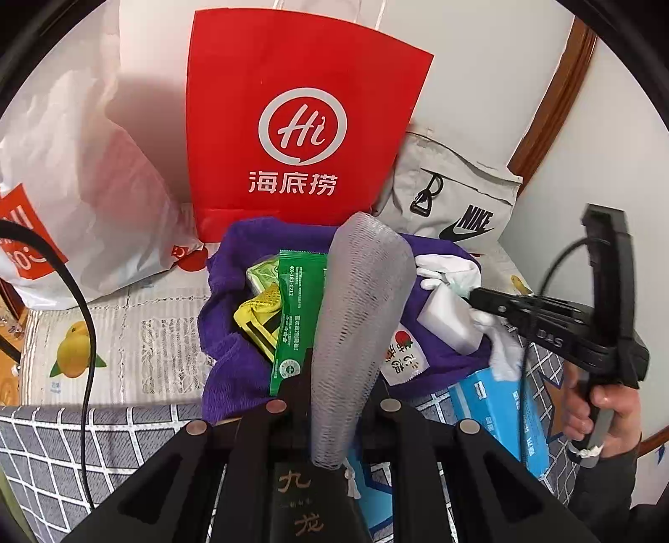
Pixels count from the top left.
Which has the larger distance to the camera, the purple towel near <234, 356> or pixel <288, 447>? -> The purple towel near <234, 356>
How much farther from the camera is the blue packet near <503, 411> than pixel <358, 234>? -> Approx. 0.091 m
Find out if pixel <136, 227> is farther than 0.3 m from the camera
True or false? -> False
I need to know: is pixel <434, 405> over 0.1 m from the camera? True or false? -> True
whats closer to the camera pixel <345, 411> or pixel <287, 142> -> Pixel <345, 411>
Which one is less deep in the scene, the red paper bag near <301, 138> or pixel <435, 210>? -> The red paper bag near <301, 138>
